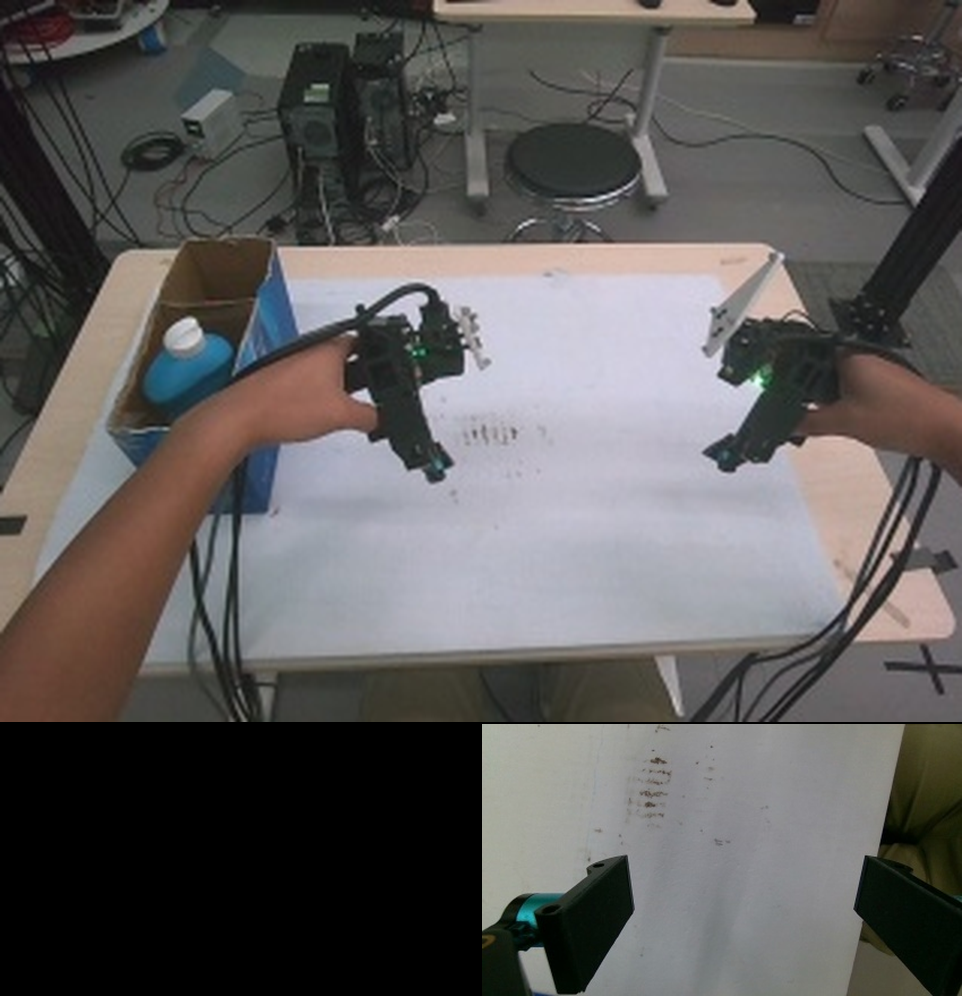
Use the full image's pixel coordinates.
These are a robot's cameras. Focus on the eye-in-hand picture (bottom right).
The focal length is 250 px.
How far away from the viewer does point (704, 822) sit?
0.829 feet

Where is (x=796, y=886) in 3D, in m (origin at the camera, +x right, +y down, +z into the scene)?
(0.076, 0.027, 0.253)

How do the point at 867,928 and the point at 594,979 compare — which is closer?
the point at 594,979

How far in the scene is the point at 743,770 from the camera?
0.816 feet

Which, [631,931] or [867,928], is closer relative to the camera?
[631,931]

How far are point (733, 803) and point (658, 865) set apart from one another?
0.10 m

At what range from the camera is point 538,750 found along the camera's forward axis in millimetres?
254

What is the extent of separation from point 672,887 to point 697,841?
0.06 meters

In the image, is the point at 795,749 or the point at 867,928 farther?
the point at 867,928

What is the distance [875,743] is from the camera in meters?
0.24

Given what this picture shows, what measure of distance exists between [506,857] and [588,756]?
139 millimetres

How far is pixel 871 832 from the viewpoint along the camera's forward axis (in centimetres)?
24.8

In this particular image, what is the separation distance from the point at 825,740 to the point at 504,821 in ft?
1.13

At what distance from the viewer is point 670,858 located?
0.26 meters

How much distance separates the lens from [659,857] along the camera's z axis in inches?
10.06

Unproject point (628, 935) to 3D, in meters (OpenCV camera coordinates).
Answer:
(-0.099, 0.080, 0.260)

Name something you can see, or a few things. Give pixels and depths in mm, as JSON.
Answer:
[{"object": "smudges", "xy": [652, 792], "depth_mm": 253}]

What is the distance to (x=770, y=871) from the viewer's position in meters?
0.25
